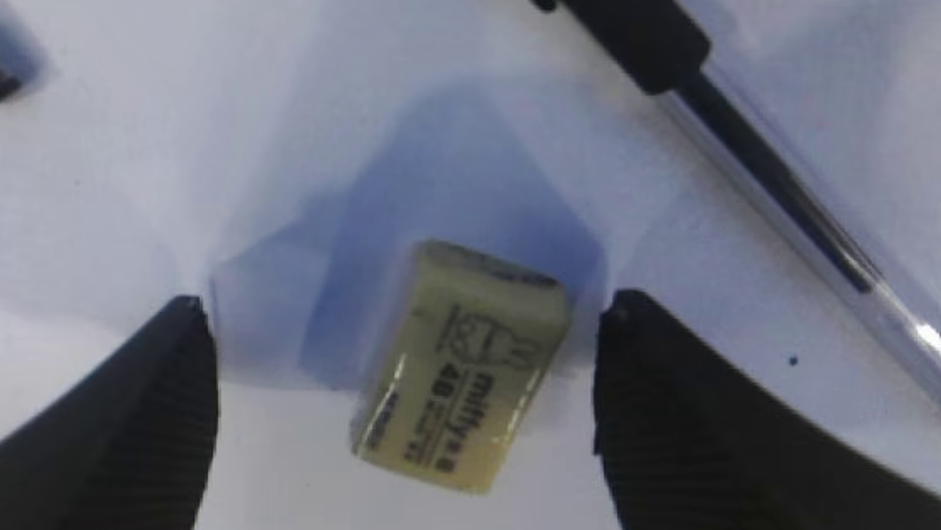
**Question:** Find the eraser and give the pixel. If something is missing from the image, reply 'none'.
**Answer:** (462,368)

